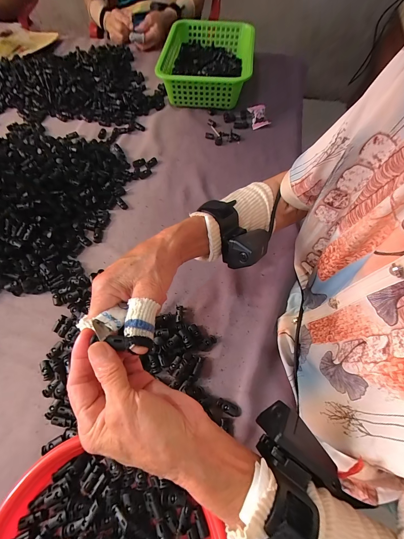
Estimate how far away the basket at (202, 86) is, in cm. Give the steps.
Edge pixels: (154, 66), (253, 66)
True size ≈ 25.8 cm
Size in the image = 253 - 154 = 99 px
Focal length ≈ 240 px
Distance = focal length · true size / size in the image = 240 · 25.8 / 99 = 62.5 cm
